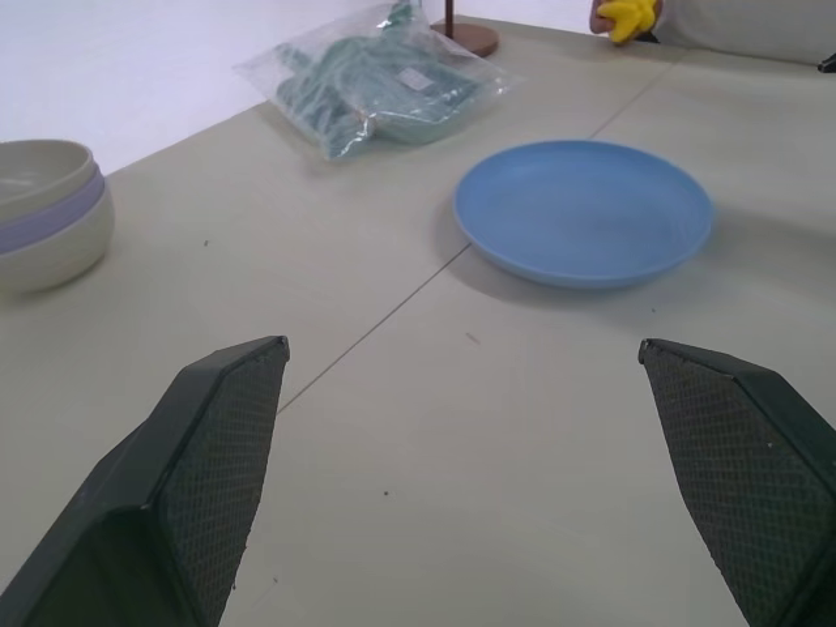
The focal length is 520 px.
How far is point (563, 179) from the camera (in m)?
0.460
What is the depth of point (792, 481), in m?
0.063
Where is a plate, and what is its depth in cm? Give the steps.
Pixel: (585, 213)
Opposite edges: (455, 214), (713, 214)
Size in pixels = 713 − 455 = 258 px
Physical size ≈ 19.0 cm
Depth = focal length × physical size ÷ size in pixels = 520 × 19.0 ÷ 258 = 38.3 cm
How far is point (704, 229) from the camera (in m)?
0.361
